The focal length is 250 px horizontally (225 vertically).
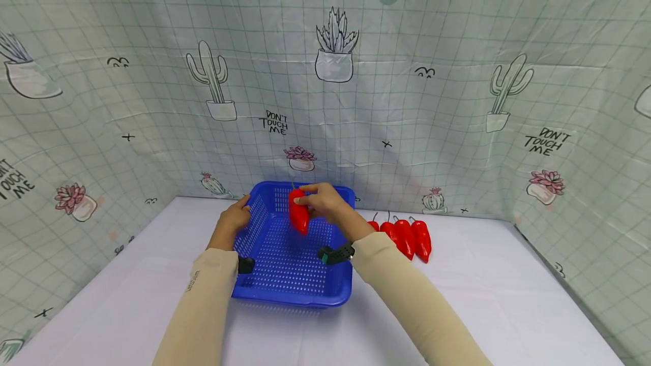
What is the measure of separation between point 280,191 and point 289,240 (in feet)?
0.499

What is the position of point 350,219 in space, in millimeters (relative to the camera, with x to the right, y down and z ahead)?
(49, 68, 422)

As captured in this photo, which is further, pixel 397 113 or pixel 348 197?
pixel 348 197

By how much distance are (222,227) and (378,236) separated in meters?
0.281

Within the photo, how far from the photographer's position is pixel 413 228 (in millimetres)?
633

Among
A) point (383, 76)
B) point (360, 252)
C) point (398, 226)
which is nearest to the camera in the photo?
point (360, 252)

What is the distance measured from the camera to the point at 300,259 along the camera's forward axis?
0.583 metres

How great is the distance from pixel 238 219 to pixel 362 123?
0.340m

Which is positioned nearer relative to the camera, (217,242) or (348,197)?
(217,242)

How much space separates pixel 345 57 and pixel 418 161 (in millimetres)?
307

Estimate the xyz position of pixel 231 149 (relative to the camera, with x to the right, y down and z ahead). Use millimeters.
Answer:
(-220, -92, 604)

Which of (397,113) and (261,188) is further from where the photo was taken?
(261,188)

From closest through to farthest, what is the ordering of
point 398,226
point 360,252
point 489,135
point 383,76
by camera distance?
point 360,252 → point 383,76 → point 489,135 → point 398,226

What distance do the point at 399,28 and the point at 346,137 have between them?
0.238m

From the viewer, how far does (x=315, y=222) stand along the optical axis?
0.662 meters

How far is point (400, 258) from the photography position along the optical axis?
1.160ft

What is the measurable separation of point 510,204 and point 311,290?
1.859 feet

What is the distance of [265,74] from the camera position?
0.470m

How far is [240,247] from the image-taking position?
54.3 cm

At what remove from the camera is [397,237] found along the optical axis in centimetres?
61.0

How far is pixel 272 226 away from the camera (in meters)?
0.663

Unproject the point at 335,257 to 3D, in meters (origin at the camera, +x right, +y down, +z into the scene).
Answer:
(0.021, 0.131, 0.400)

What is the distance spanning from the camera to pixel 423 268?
22.24 inches
